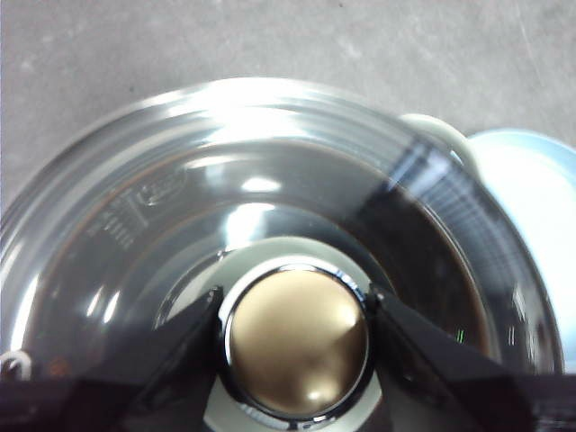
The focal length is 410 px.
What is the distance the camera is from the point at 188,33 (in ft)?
1.28

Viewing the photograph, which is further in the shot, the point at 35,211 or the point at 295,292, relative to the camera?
the point at 35,211

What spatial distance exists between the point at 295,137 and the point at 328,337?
0.09 m

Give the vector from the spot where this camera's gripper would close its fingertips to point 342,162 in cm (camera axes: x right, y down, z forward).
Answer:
(2.0, -4.9, 3.4)

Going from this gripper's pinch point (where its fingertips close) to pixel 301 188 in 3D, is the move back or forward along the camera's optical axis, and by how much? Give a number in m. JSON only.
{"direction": "forward", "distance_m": 0.039}

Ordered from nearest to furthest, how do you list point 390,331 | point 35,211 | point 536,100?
point 390,331 < point 35,211 < point 536,100

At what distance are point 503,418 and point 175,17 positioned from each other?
427 millimetres

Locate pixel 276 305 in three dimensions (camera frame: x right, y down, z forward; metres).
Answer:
(-0.005, 0.024, 0.108)

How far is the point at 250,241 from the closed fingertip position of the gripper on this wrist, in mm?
42

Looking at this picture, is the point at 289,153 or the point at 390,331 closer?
the point at 390,331

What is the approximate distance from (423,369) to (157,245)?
11.4 cm

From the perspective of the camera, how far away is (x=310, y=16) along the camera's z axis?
16.48 inches

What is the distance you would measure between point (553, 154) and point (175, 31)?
0.37 m

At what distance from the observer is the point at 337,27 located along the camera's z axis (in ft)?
1.37

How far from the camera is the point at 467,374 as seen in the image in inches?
3.11

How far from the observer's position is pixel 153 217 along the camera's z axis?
162 mm

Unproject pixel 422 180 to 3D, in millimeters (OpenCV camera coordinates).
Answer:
(51, -15, 165)

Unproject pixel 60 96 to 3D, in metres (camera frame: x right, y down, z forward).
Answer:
(-0.200, -0.103, 0.352)

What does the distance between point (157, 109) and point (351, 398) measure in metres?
0.12

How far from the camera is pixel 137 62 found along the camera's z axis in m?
0.37

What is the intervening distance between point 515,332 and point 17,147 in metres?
0.37

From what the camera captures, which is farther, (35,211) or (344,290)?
(35,211)

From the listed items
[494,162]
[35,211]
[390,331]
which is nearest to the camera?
[390,331]

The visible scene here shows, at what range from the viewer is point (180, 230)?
167mm

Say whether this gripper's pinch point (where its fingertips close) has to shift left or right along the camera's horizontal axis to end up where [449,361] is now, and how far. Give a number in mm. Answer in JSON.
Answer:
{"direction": "right", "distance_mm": 32}

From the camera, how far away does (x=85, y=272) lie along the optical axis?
0.502 feet

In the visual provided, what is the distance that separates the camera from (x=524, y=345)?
0.16 metres
